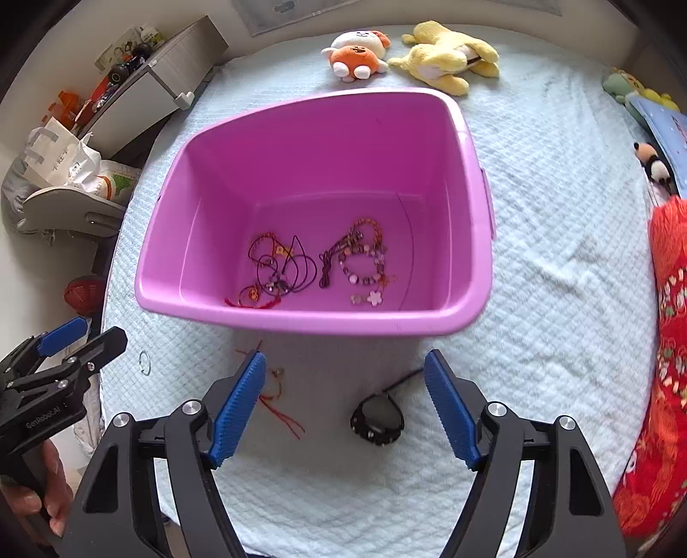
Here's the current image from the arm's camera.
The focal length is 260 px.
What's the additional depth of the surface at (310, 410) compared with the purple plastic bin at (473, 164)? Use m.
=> 0.17m
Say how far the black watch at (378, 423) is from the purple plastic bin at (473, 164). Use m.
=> 0.30m
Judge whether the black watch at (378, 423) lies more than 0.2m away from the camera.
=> yep
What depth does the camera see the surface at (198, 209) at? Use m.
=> 0.32m
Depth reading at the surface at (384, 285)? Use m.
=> 0.36m
